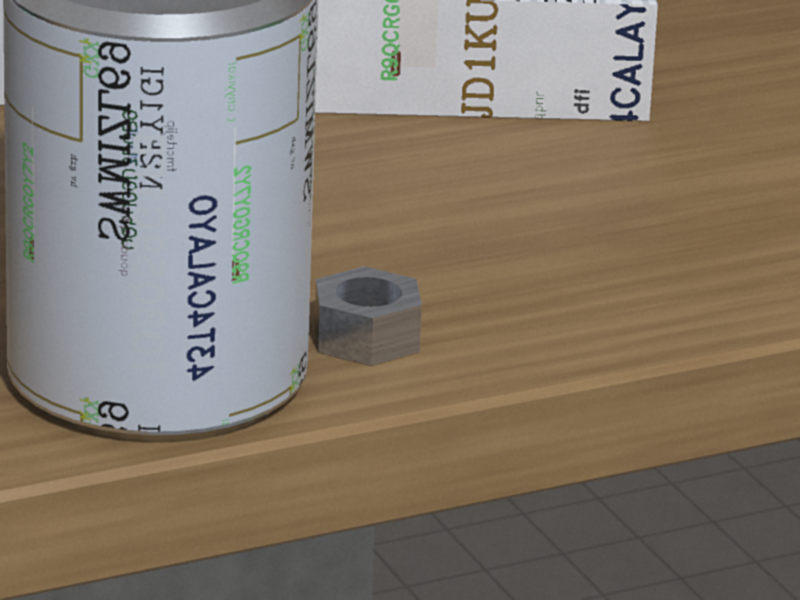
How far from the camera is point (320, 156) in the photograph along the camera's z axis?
1.044 m

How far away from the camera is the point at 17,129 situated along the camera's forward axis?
87.0 cm

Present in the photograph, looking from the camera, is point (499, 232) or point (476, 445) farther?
point (499, 232)

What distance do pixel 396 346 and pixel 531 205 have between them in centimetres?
10.2

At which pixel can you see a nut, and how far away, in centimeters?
[367, 316], 92.4 centimeters

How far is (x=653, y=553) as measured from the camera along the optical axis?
249.2 cm

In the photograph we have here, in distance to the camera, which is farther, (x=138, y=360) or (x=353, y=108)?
(x=353, y=108)

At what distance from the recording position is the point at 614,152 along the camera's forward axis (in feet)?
3.457

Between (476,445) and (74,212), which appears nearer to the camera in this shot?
(74,212)

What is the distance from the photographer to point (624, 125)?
1.071 metres

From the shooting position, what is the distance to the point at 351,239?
996 mm

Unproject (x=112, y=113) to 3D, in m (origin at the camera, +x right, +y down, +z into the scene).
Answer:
(-0.066, -0.043, 0.849)

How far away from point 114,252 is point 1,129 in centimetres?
19.7

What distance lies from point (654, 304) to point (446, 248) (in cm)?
6.2

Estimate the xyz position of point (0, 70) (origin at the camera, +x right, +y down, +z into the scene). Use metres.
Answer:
(-0.114, -0.066, 1.061)

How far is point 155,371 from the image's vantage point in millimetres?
877

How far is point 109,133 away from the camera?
85.1cm

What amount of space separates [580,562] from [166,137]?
64.94 inches
